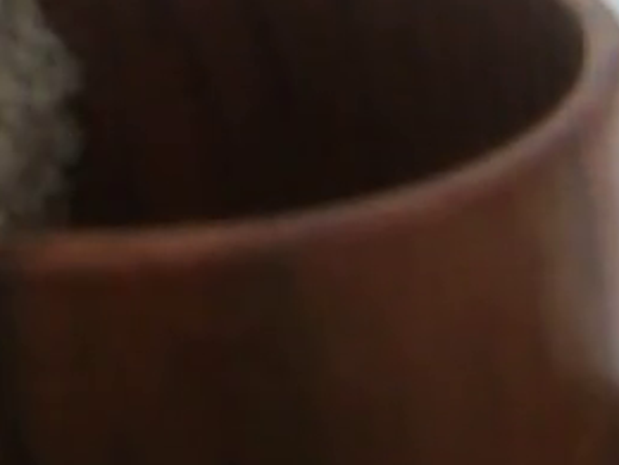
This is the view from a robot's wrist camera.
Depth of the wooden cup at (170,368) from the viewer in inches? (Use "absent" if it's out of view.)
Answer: Somewhere near 2.5 in.
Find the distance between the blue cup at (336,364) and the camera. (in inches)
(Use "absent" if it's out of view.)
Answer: absent
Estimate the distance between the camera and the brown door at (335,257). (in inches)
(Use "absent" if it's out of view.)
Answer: absent
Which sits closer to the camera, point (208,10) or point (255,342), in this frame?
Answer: Point (255,342) is nearer.
